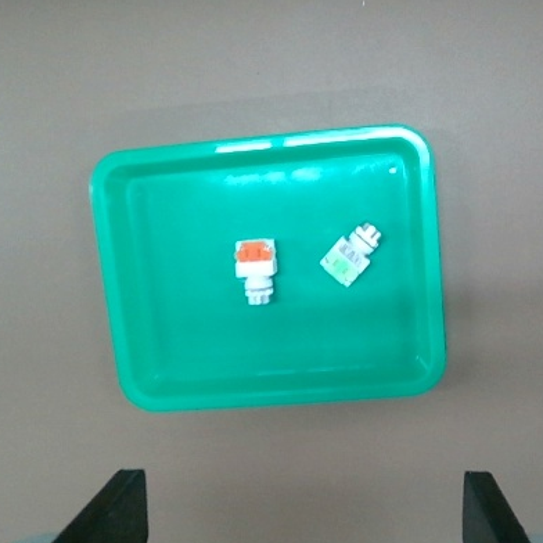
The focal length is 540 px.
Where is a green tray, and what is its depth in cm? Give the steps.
Location: (175, 205)
Opposite edges: (104, 283), (440, 257)
Apparent size = √((440 - 104)² + (283 - 257)²) = 337 px
Actual size ≈ 33.3 cm
Depth = focal length · actual size / apparent size = 540 · 33.3 / 337 = 53.4 cm
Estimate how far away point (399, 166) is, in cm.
53.0
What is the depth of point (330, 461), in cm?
58.0
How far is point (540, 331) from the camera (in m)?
0.547
